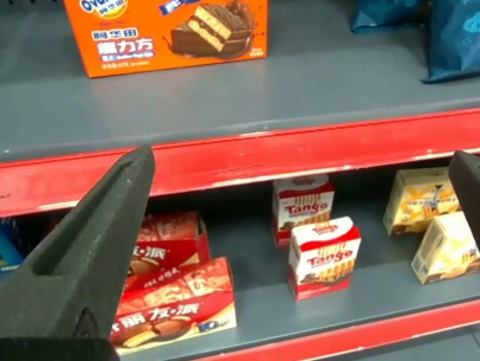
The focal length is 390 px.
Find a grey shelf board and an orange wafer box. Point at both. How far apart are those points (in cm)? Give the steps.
Grey shelf board: pixel (10, 105), depth ≈ 34.1 cm
Orange wafer box: pixel (304, 194), depth ≈ 65.1 cm
Difference across the image ≈ 29.7 cm
Depth difference = 65.1 - 34.1 = 31.0 cm
Straight-line distance = sqrt(difference across the image^2 + depth difference^2) = sqrt(29.7^2 + 31.0^2) = 42.9 cm
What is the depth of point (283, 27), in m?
0.468
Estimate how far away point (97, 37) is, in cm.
35.1
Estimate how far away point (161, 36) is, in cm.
36.3
